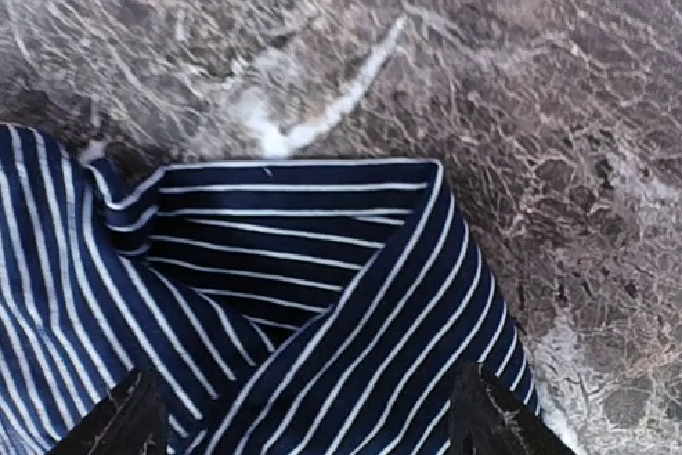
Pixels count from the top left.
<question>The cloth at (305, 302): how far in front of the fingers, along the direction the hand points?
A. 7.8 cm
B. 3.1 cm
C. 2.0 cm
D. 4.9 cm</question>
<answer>B</answer>
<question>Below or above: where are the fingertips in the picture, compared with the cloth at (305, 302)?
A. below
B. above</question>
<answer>A</answer>
